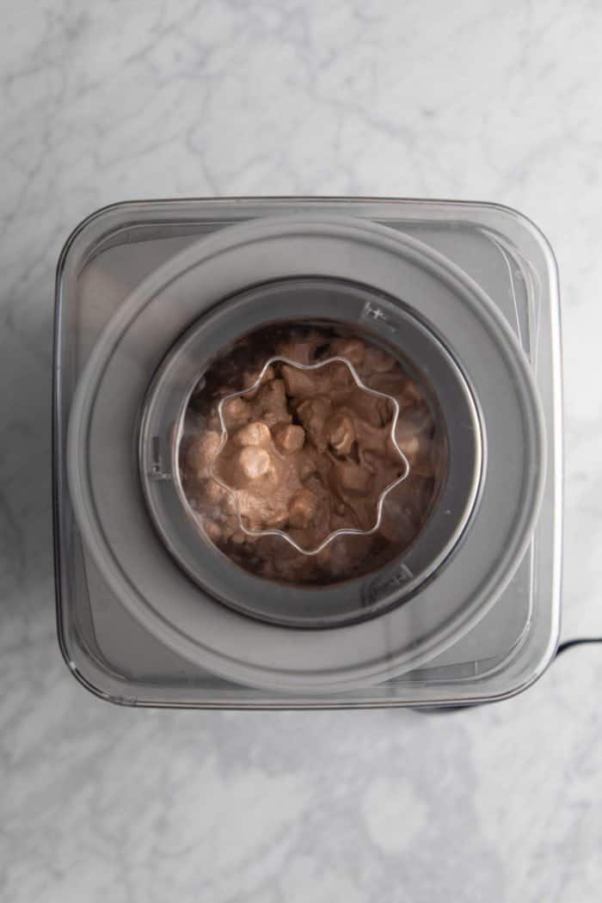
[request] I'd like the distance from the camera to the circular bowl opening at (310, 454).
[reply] 57.7cm.
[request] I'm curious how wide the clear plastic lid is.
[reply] 21.4cm.
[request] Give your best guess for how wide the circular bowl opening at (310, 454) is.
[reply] 14.4cm.
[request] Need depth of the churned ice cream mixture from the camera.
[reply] 57.7cm.
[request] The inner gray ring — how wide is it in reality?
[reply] 14.4cm.
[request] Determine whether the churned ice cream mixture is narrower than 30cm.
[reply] Yep.
